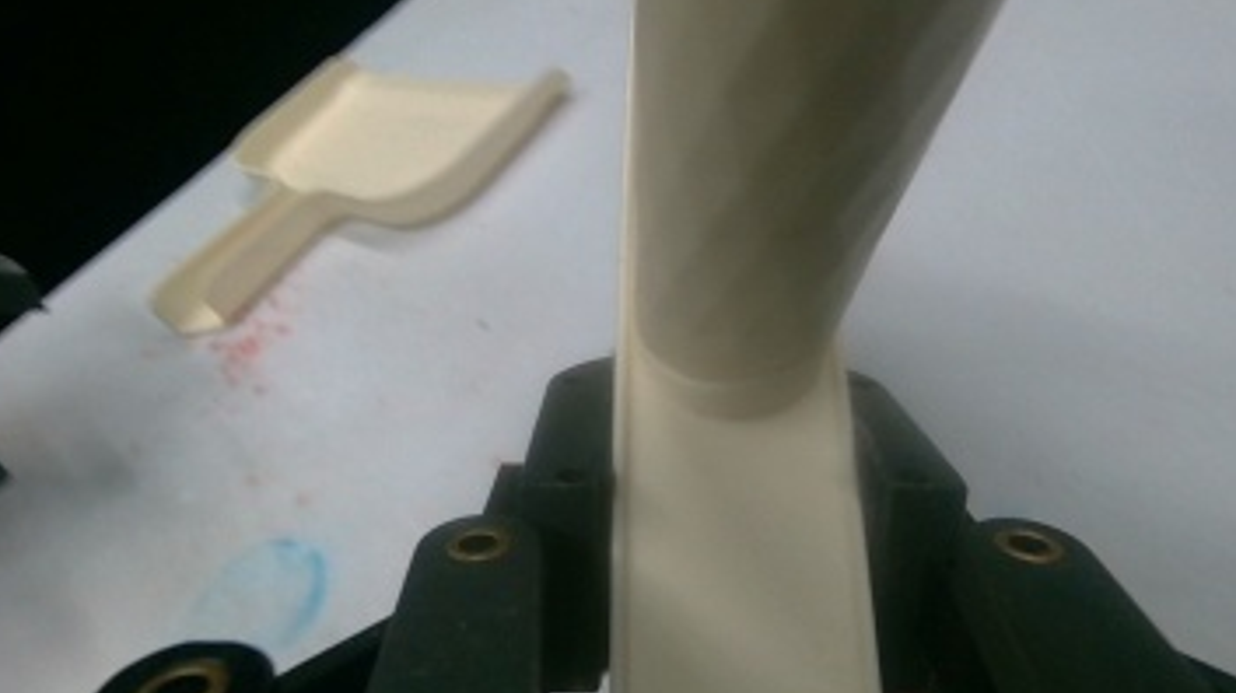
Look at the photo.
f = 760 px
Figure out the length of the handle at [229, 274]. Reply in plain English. The estimated length of the handle at [229, 274] is 3.2 inches.
